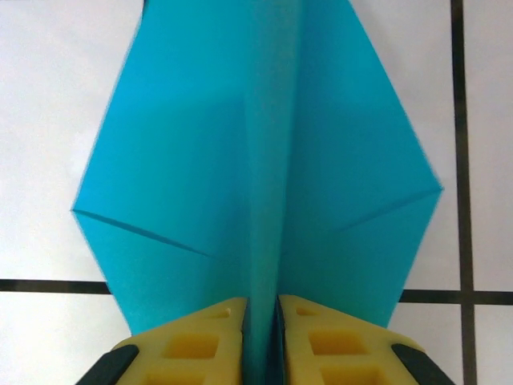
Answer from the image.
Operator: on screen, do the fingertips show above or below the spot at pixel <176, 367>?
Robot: above
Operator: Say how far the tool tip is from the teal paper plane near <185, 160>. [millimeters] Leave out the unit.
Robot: 52
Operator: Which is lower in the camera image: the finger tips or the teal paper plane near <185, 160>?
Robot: the finger tips
